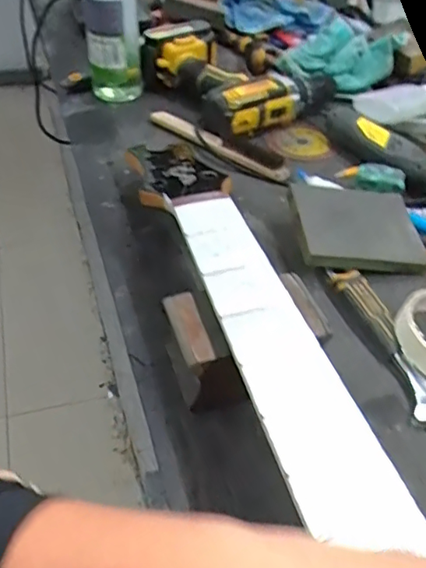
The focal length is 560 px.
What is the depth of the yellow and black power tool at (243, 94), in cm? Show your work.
Opposite edges: (152, 58), (315, 112)
True size parallel to the image plane ≈ 22.4 cm
Apparent size = √((315 − 152)² + (112 − 58)²) = 172 px
Depth = focal length × true size / apparent size = 560 × 22.4 / 172 = 72.9 cm
